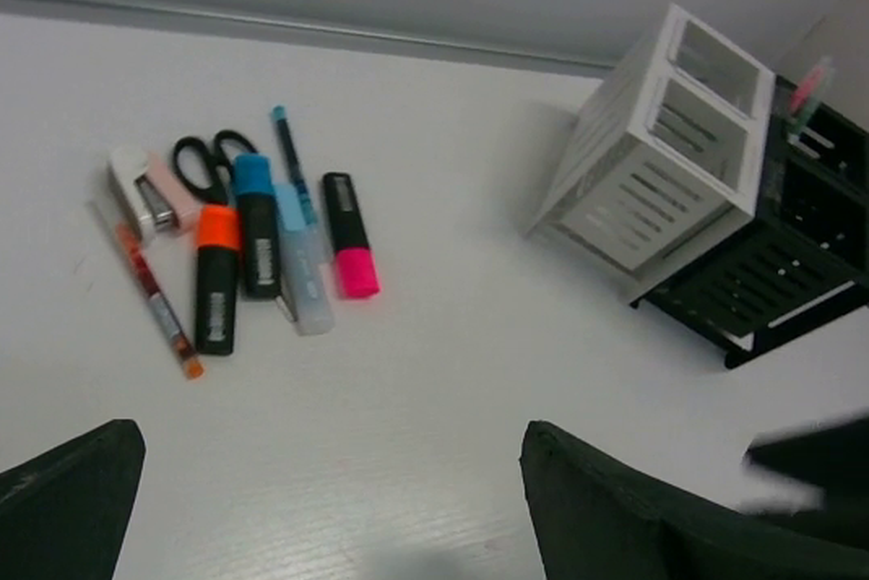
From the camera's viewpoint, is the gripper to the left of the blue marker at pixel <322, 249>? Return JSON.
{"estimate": false}
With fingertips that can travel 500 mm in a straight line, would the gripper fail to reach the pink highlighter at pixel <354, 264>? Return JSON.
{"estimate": false}
